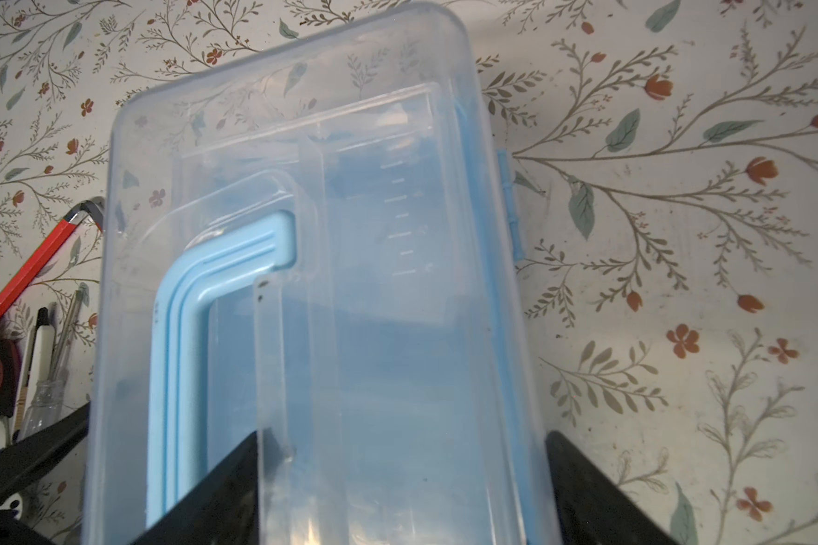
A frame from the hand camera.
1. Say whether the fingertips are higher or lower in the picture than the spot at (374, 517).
Higher
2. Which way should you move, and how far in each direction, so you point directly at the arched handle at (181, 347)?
Left 73 mm / up 21 mm
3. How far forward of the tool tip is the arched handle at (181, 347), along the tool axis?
20 mm
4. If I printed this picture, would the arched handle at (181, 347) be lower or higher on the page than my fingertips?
Higher
